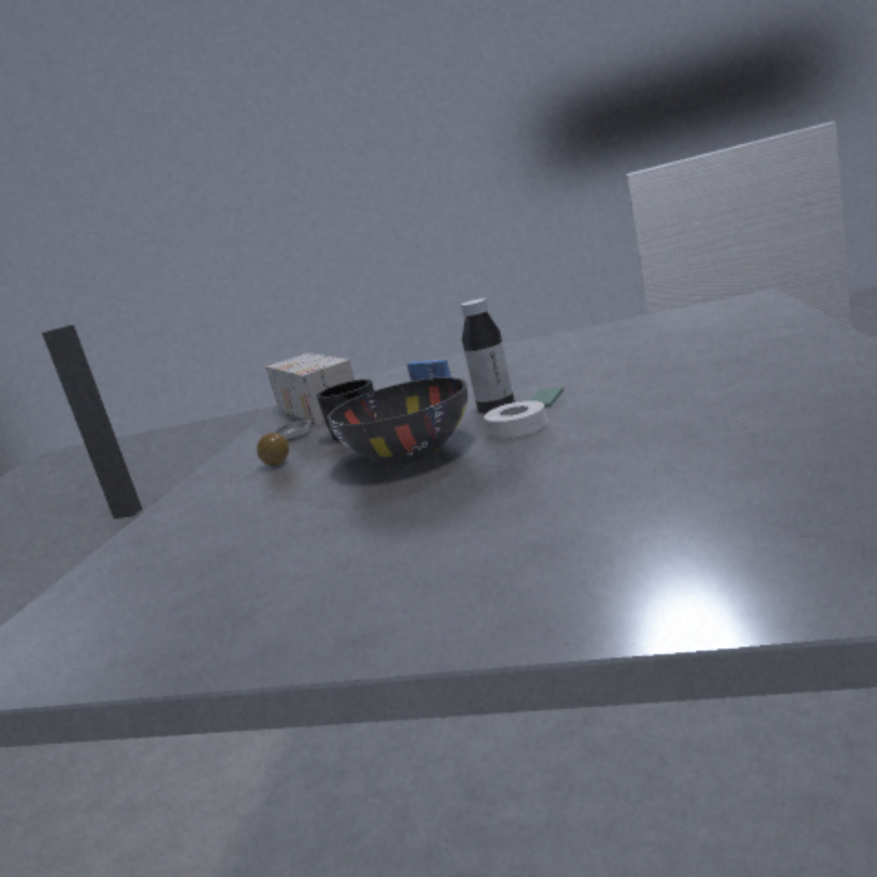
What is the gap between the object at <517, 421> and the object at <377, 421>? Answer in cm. 2.4
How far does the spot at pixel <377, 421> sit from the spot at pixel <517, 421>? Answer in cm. 15.1
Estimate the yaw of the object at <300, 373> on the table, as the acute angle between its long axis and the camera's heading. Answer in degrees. 25
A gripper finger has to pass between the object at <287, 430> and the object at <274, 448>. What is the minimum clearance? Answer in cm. 7.2
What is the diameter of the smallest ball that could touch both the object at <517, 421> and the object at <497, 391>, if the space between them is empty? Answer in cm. 4.5
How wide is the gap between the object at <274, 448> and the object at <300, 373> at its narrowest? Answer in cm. 13.5
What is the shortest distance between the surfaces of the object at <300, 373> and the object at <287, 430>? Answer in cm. 1.6
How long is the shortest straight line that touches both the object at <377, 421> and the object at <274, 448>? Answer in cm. 9.2
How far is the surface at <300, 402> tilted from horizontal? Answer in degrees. 89
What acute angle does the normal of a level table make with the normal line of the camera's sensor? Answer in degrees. 73
